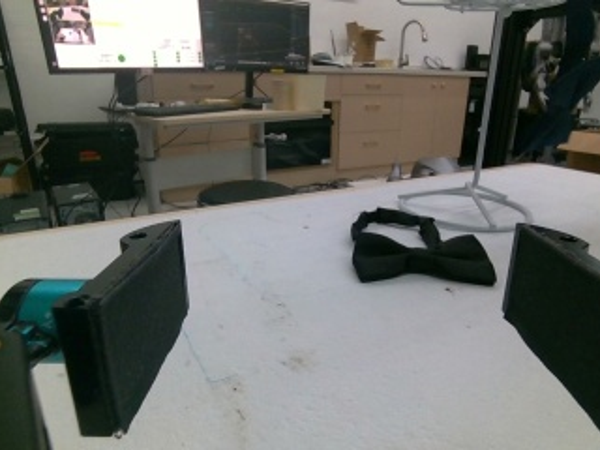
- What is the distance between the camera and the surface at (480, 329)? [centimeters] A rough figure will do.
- Close to 23 centimeters.
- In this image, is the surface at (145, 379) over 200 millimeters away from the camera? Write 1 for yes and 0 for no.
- 0
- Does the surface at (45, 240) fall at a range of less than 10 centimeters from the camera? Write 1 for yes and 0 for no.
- 0
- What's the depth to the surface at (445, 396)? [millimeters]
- The depth is 184 millimeters.
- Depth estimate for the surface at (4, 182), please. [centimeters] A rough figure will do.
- Somewhere near 202 centimeters.
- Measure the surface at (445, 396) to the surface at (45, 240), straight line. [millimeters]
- Straight line: 341 millimeters.
